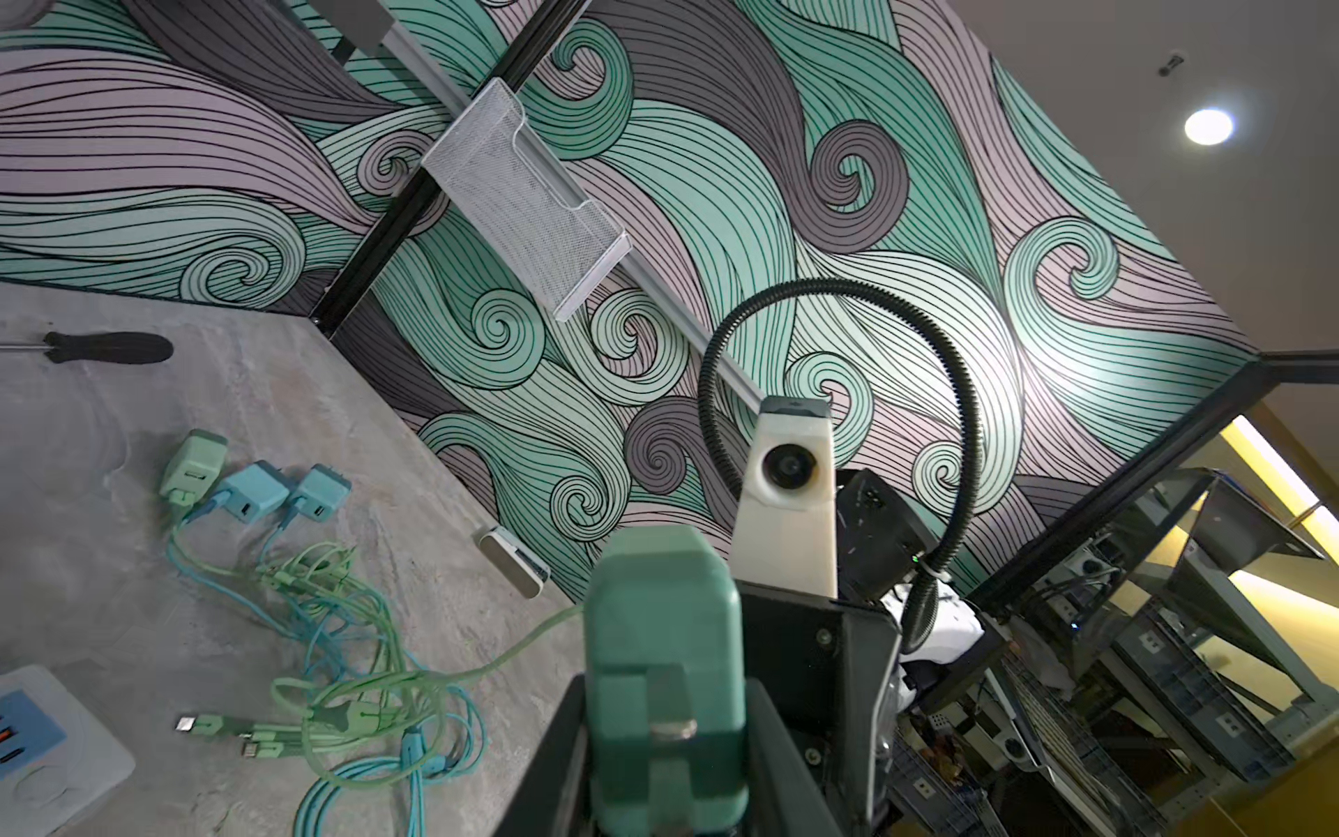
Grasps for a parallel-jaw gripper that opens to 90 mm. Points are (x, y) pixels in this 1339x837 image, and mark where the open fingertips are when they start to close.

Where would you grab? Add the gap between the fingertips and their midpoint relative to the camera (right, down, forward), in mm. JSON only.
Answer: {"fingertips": [[292, 622], [328, 555]], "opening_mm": 79, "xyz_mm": [-310, 129, 418]}

